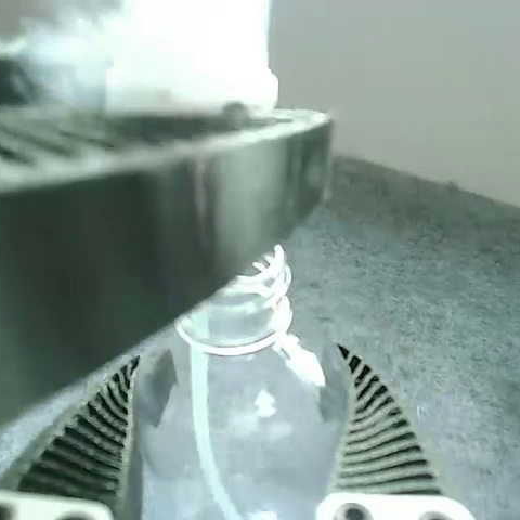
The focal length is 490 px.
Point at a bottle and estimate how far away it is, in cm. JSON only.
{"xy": [242, 403], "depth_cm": 9.0}
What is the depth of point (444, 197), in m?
0.399
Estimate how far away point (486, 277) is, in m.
0.320
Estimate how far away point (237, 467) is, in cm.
8.9
